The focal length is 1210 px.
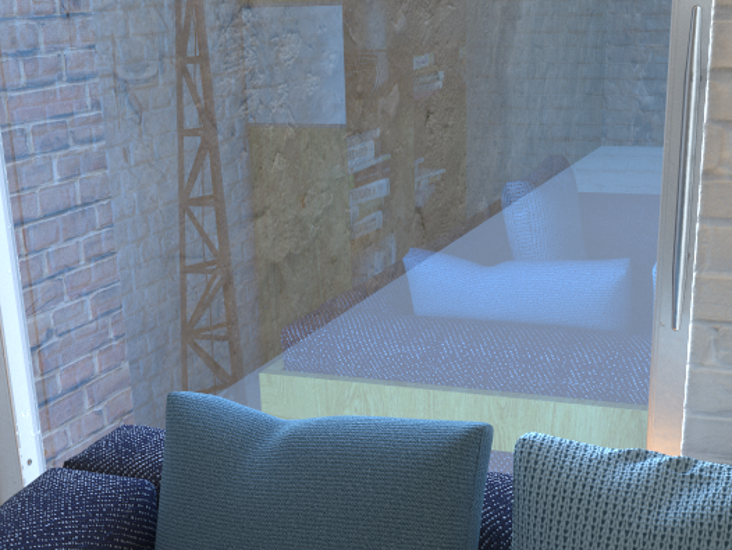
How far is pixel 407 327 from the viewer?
2.36 metres

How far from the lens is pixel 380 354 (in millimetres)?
2391

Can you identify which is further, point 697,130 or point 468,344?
point 468,344

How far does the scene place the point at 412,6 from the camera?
7.27 feet

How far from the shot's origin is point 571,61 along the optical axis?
7.00 ft

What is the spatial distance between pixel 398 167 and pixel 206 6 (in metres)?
0.48

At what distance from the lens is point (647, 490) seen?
1601mm

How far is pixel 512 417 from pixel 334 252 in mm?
468

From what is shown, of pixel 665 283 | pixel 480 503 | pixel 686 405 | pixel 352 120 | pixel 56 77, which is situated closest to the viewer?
pixel 480 503

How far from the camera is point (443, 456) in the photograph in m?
1.71

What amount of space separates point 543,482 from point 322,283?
0.87 metres

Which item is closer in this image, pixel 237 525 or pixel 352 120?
pixel 237 525

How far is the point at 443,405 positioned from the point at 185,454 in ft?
2.21

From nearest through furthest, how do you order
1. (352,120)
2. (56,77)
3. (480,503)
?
(480,503)
(352,120)
(56,77)

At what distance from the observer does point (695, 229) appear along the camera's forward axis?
205 cm

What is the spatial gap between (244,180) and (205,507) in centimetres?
81

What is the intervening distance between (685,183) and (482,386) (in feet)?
1.88

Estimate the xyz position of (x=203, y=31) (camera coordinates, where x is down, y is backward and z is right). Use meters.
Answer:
(-0.45, -2.38, -0.31)

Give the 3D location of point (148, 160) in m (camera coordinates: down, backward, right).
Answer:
(-0.22, -2.49, -0.44)

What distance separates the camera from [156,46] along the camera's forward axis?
7.96 feet

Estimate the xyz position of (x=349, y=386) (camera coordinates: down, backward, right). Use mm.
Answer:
(224, -2432, -32)

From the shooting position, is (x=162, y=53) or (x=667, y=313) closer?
(x=667, y=313)

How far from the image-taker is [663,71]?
2.08 metres
